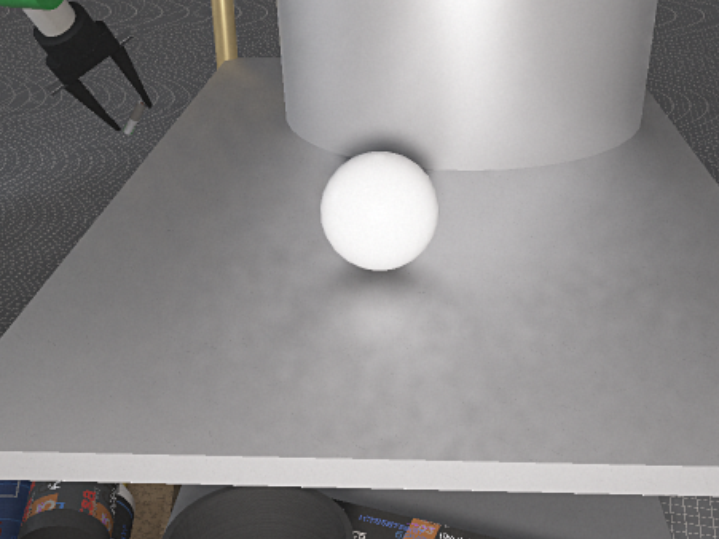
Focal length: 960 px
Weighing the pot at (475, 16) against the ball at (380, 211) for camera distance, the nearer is the ball.
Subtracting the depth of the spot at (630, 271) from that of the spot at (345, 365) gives -53 mm.
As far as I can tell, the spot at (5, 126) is 1838 mm from the camera.
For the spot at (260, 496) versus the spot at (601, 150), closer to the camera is the spot at (260, 496).
